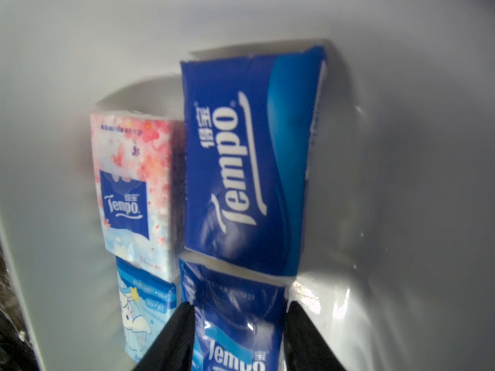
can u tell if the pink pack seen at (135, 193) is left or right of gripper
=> left
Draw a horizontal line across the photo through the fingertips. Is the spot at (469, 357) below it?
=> yes
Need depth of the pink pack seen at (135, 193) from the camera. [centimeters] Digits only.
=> 9.5
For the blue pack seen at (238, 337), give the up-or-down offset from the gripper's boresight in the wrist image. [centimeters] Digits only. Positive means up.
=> -0.7
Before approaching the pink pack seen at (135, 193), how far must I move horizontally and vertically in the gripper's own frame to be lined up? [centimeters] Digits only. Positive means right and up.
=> -4.7, 4.5
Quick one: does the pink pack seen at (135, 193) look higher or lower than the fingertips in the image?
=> higher
